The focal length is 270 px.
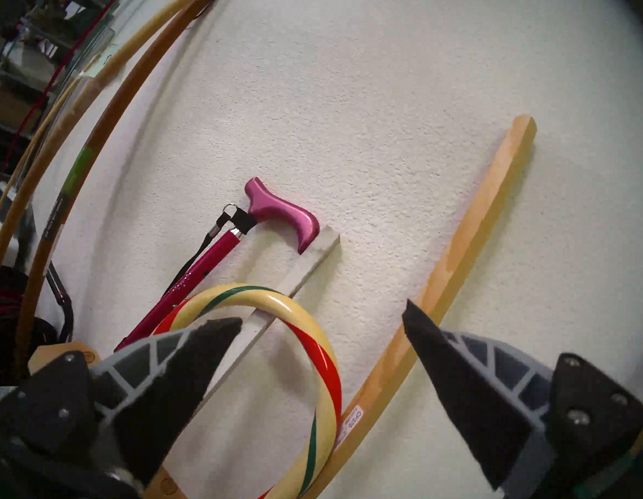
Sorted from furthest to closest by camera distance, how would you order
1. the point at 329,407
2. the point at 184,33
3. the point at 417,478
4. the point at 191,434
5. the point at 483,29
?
the point at 184,33
the point at 191,434
the point at 483,29
the point at 417,478
the point at 329,407

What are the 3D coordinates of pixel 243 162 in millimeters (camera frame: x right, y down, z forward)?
(-106, -118, 354)

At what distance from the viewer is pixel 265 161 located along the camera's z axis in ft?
1.12

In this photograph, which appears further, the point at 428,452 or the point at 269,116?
the point at 269,116

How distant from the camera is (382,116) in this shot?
29.2 cm

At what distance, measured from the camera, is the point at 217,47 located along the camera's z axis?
1.342 feet

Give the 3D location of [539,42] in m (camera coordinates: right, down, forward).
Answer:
(0.253, -0.241, 0.233)

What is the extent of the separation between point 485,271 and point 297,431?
264 millimetres

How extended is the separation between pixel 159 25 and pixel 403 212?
493 millimetres

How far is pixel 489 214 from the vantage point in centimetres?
21.0

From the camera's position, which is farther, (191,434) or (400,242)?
(191,434)

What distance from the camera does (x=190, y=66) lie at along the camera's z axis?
42.8 centimetres

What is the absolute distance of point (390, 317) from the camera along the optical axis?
0.26 m

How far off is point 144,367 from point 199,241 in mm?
322

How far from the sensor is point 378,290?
272 mm

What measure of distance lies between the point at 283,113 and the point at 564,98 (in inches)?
12.97

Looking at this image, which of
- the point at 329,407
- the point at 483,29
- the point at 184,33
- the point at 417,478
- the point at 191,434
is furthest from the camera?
the point at 184,33

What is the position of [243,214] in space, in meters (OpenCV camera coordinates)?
(-0.089, -0.040, 0.300)

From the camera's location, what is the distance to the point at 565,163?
0.720 ft

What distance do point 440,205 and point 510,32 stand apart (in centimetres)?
23.5

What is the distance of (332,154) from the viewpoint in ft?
1.01

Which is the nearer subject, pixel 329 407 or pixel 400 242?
pixel 329 407

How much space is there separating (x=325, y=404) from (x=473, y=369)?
162mm
